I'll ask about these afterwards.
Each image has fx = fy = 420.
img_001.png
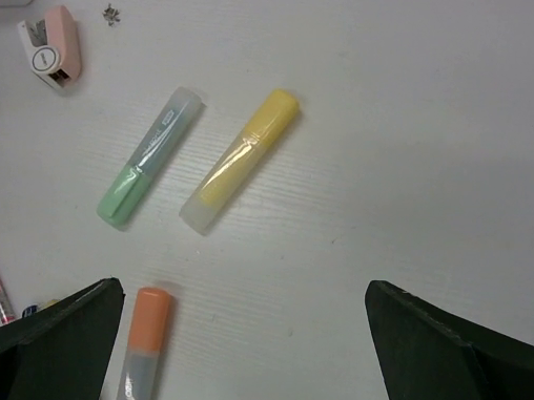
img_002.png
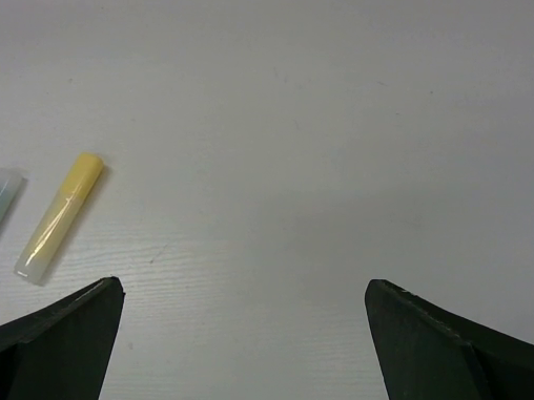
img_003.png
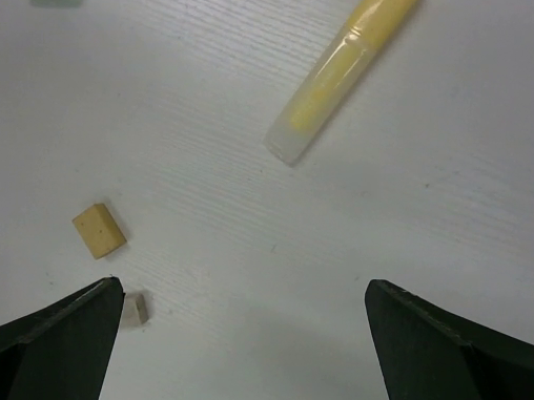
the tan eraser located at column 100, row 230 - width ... 0.024m
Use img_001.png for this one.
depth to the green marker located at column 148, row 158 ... 0.309m
